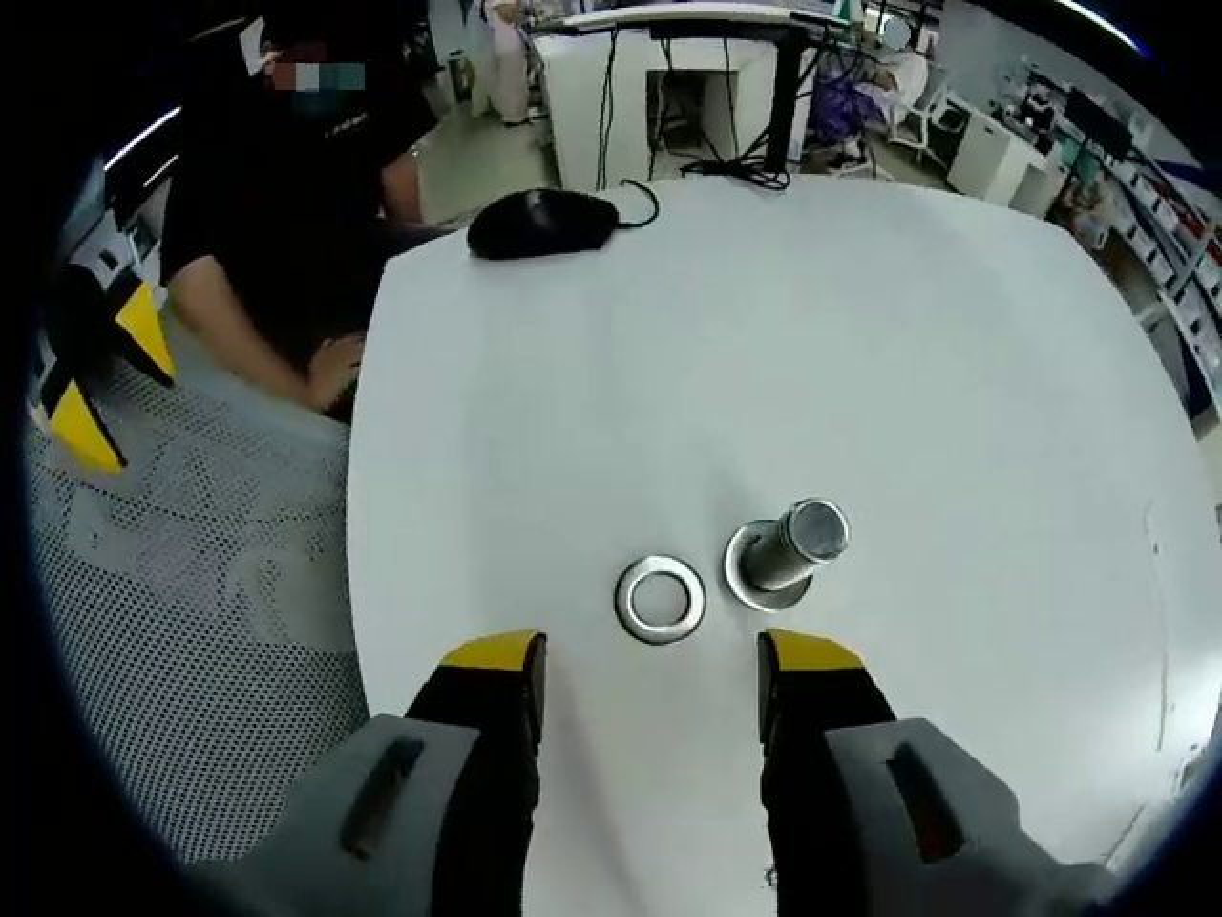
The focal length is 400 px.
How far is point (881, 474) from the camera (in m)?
0.170
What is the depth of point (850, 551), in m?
0.156
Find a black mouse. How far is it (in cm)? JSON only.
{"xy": [541, 220], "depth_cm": 23.8}
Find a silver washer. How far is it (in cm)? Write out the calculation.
Pixel: (655, 564)
Edges: (615, 600), (705, 600)
Apparent span = 705 − 615 = 90 px
Physical span ≈ 3.6 cm
Distance from the camera = focal length × physical span / apparent span = 400 × 3.6 / 90 = 16.0 cm
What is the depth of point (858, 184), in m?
0.302
